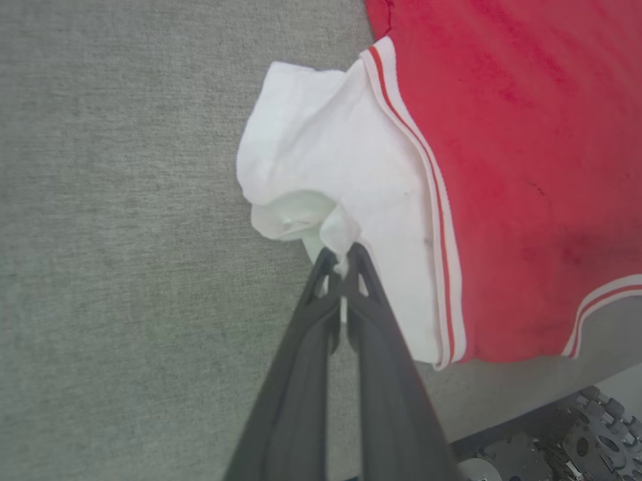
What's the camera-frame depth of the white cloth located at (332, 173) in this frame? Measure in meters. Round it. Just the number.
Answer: 0.15
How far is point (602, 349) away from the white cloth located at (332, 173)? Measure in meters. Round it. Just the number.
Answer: 0.22
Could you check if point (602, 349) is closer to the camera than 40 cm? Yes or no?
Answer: Yes.
